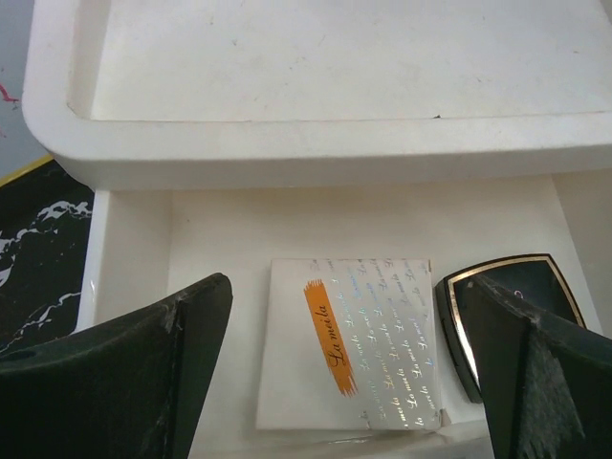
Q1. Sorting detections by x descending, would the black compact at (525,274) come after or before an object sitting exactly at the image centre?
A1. before

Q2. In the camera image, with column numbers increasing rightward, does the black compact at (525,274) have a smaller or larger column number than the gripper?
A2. larger

